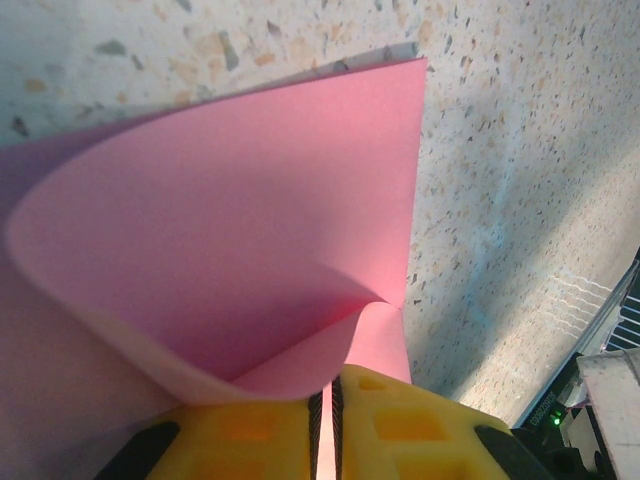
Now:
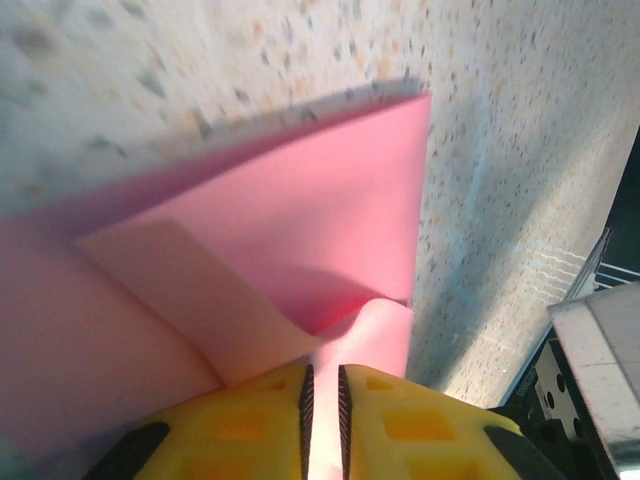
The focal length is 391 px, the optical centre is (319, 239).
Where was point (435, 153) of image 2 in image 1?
[470, 138]
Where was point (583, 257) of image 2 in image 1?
[609, 288]
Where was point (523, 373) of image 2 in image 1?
[538, 401]
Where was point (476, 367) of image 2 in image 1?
[491, 385]
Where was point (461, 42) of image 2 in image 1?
[508, 21]
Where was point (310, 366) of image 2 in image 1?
moved
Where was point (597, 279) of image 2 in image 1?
[622, 313]
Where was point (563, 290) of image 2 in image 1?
[585, 321]
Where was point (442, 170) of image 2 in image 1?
[476, 159]
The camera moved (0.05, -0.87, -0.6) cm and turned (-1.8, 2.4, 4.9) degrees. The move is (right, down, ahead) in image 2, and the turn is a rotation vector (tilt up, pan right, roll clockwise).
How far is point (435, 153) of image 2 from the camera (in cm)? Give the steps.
Match in image 1: (470, 138)
Lens distortion: small
With the camera's turn undone = (470, 138) rotated by (1.8, -2.4, -4.9) degrees = (443, 115)
Disparity in y = 115 - 153 = -38 px
Pixels from centre = 115 - 239 = -124 px
Depth = (focal length * move down - pixels from centre * move ahead) / disparity = (391 * (-0.87) - (-124) * (-0.6)) / (-38) = (-340.17 - 74.4) / (-38) = -414.57 / (-38) = 10.9 cm
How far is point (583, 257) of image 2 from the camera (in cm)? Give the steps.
Match in image 1: (609, 288)
Lens distortion: small
With the camera's turn undone = (609, 288) rotated by (1.8, -2.4, -4.9) degrees = (586, 251)
Disparity in y = 251 - 257 = -6 px, too small to triangulate
Estimated depth: about 43.8 cm
